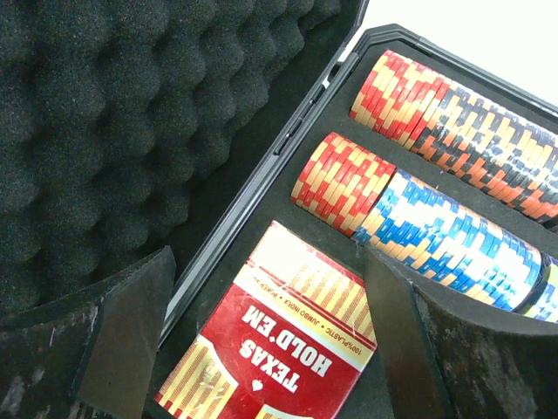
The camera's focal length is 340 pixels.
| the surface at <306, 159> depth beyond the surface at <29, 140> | 2.8 in. |
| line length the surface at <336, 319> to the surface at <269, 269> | 1.4 in. |
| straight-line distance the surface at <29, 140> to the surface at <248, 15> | 3.6 in. |
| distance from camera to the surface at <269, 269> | 5.9 in. |
